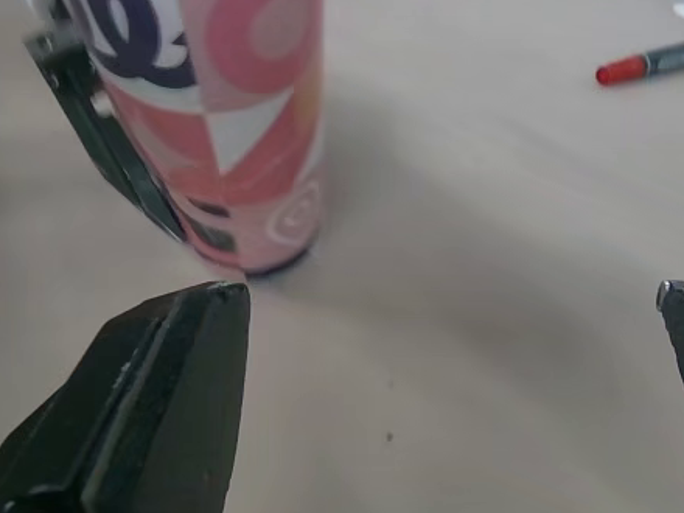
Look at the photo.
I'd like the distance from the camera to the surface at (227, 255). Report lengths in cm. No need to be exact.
It's 22 cm away.
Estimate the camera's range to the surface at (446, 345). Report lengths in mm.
Estimated at 198 mm.
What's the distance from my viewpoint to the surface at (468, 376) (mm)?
Maybe 186 mm.
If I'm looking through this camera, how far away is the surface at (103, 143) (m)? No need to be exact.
About 0.22 m from the camera.
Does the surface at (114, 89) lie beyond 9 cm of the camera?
yes
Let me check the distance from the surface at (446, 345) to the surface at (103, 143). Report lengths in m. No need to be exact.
roughly 0.14 m
